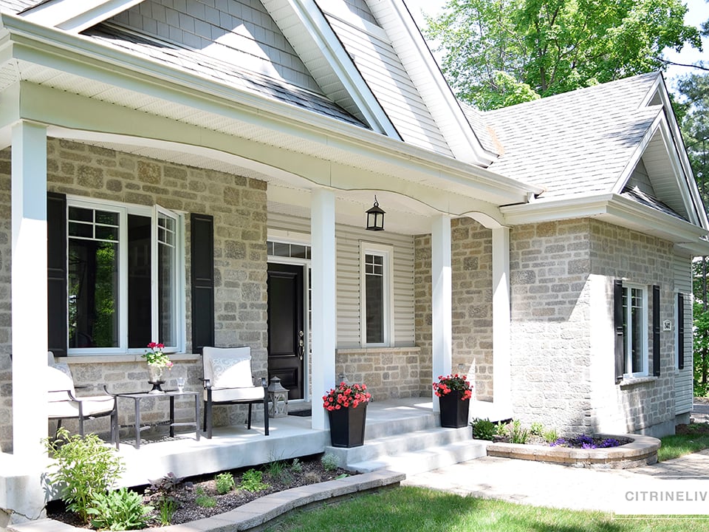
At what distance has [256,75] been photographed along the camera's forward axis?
8.05m

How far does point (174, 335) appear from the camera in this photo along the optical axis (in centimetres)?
790

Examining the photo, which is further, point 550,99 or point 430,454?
point 550,99

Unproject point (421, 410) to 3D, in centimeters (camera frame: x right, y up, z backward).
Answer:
(92, -198, -1002)

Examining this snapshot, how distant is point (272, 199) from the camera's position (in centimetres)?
933

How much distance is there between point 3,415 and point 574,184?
25.3 feet

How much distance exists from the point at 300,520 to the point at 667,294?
29.5 ft

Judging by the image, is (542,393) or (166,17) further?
(542,393)

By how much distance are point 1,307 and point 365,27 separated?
20.9ft

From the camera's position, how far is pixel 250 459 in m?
6.91

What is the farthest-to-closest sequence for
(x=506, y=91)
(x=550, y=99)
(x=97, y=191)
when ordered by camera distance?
(x=506, y=91) → (x=550, y=99) → (x=97, y=191)

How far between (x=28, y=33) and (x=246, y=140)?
238cm

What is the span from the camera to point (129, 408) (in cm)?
728

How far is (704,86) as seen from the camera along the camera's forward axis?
1629cm

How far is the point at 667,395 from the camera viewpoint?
1213 centimetres

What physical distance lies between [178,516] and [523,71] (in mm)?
23002

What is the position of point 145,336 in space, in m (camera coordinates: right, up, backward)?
(-2.18, -0.73, -7.64)

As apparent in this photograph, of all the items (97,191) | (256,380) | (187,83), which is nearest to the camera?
(187,83)

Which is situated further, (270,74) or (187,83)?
(270,74)

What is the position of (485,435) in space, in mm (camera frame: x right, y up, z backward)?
(1727, -2233, -9593)

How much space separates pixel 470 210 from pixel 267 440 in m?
4.36

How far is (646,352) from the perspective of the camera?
37.4 feet

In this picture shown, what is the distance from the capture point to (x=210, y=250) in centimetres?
812
